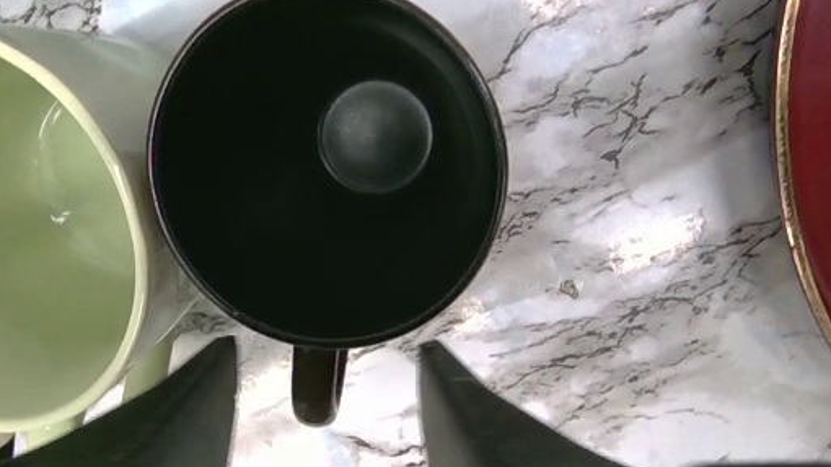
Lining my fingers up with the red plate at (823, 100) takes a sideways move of 13.3 cm to the right.
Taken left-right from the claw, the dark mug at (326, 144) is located 0.2 cm to the left.
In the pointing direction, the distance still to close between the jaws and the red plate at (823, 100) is 6.4 cm.
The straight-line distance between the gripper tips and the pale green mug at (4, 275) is 9.9 cm.
